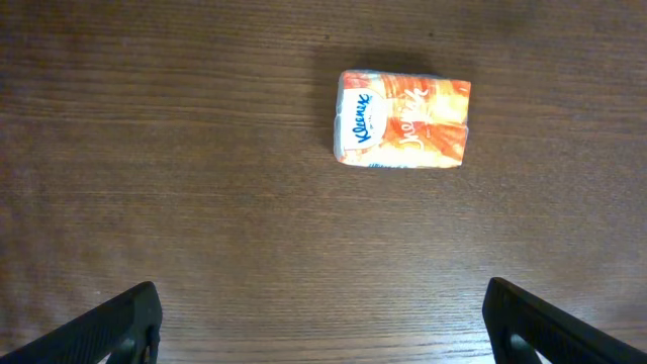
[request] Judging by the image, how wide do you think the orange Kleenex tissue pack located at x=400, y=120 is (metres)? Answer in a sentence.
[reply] From the image, the width of the orange Kleenex tissue pack located at x=400, y=120 is estimated at 0.05 metres.
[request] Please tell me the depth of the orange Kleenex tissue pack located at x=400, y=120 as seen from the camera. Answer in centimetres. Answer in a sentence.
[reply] The orange Kleenex tissue pack located at x=400, y=120 appears at a camera distance of 19 centimetres.
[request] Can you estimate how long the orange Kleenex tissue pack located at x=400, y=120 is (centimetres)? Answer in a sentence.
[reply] End to end, the orange Kleenex tissue pack located at x=400, y=120 spans about 8 centimetres.
